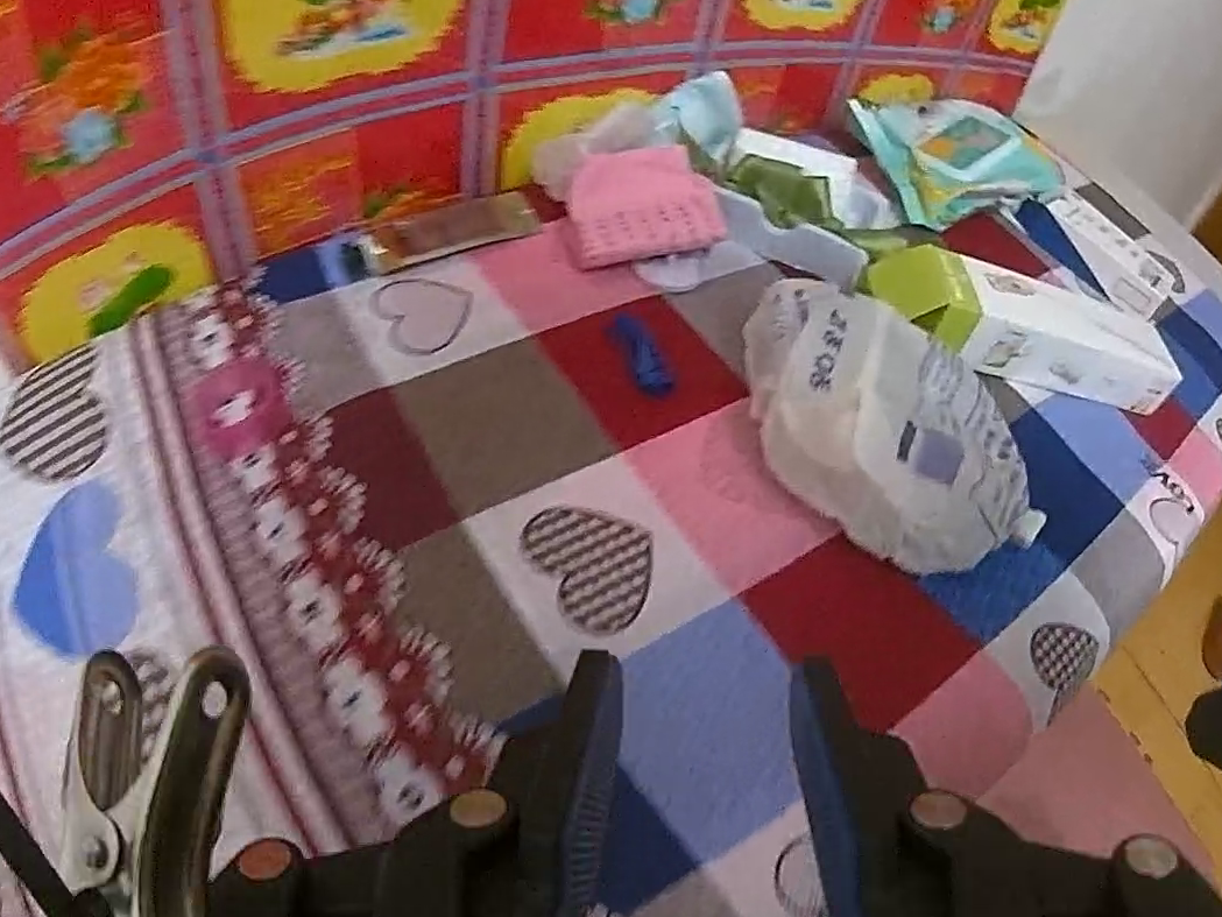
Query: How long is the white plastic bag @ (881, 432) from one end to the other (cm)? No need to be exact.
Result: 15 cm
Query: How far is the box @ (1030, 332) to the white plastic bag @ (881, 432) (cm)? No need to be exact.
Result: 15 cm
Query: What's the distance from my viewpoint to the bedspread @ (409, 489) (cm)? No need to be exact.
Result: 27 cm
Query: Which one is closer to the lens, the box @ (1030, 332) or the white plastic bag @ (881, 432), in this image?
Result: the white plastic bag
